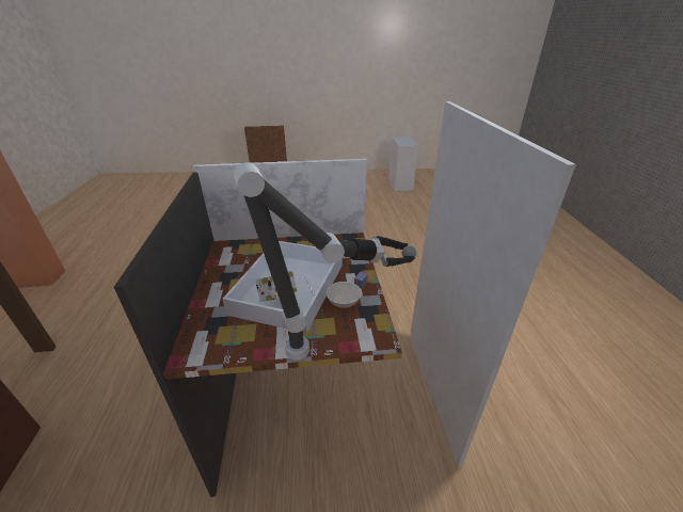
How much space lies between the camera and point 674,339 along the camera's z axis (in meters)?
2.139

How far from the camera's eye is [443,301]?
1.571 meters

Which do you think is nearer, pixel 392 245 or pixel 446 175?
pixel 392 245

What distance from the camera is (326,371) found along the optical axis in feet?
6.388

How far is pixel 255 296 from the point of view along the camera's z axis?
130.1 cm

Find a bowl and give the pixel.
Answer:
(344, 293)

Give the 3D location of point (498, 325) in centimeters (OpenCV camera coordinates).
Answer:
(50.0, 22.2, 111.2)

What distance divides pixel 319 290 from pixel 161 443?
113.5 centimetres

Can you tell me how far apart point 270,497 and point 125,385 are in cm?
101.9

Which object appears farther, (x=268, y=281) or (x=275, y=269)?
(x=268, y=281)

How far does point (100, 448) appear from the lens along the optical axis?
1.597m

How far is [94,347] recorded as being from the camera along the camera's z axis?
6.885 ft

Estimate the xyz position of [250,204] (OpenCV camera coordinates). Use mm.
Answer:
(-199, -113, 764)

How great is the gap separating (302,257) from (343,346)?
508mm

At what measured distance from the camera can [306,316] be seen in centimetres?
111.9

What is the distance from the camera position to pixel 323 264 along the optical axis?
1.474m

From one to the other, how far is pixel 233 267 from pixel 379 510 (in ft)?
3.742

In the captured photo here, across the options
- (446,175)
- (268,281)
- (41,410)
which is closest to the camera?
(268,281)
